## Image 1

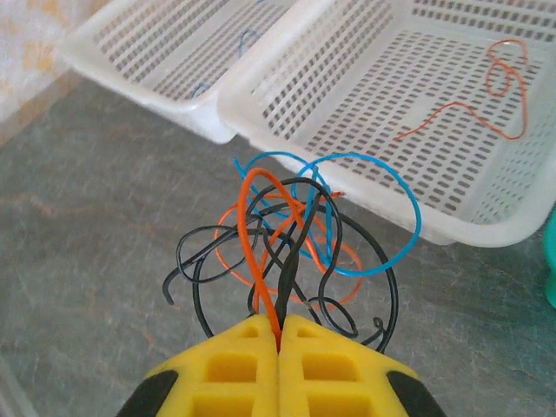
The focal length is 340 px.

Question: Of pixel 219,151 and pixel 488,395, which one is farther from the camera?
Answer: pixel 219,151

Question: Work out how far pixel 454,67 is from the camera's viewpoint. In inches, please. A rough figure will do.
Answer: 16 in

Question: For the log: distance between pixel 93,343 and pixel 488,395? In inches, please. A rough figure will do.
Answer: 14 in

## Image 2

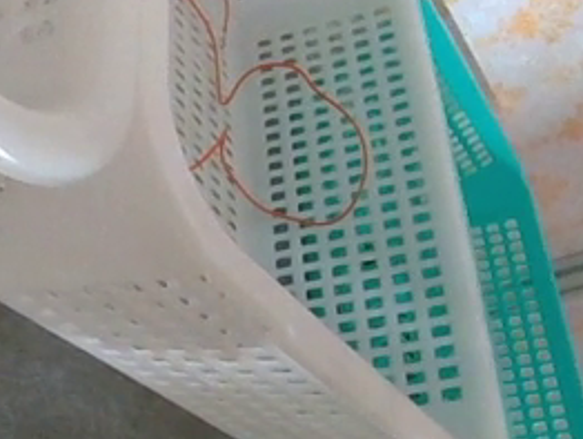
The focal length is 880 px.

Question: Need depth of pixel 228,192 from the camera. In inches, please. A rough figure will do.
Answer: 18 in

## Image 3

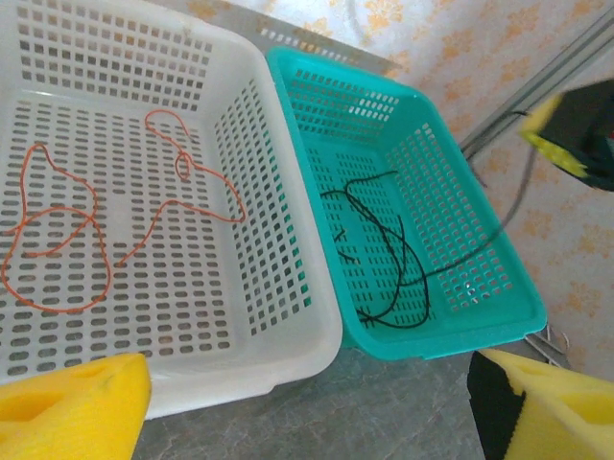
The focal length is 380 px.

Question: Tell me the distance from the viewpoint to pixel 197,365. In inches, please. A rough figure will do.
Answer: 12 in

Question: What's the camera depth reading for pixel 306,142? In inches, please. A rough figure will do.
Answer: 20 in

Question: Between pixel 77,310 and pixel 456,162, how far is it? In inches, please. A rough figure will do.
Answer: 18 in

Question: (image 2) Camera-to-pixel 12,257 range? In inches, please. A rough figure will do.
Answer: 10 in

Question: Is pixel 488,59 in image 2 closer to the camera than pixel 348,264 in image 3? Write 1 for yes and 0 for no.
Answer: 0

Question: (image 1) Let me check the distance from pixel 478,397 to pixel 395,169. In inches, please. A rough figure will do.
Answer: 8 in

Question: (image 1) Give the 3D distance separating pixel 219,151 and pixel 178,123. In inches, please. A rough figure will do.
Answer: 3 in

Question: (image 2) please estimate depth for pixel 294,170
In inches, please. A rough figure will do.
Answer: 19 in

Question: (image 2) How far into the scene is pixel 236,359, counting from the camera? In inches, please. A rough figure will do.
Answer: 11 in

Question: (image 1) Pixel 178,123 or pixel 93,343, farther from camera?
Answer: pixel 178,123

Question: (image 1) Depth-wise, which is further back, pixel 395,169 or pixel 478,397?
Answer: pixel 395,169

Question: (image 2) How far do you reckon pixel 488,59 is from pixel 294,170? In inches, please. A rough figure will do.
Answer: 12 in

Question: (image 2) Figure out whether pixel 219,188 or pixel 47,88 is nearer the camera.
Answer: pixel 47,88

